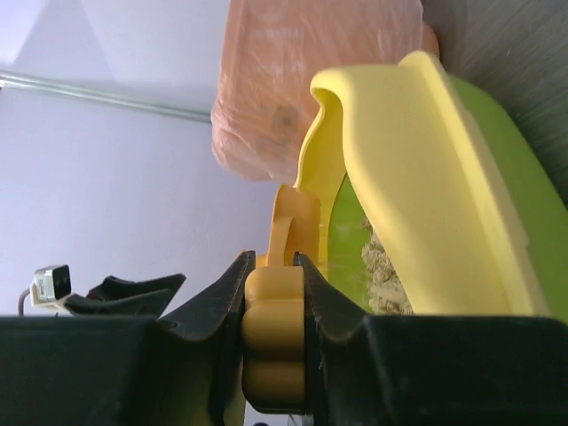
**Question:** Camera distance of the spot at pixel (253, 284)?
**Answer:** Looks like 123 mm.

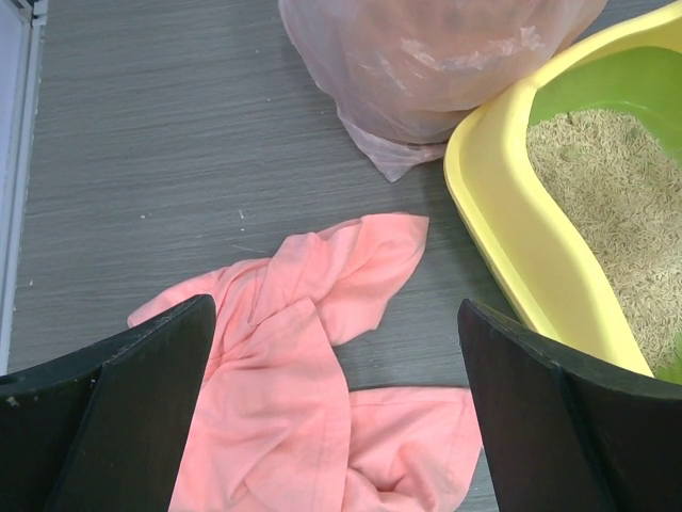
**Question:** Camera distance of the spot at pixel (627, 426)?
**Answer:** Looks like 62 mm.

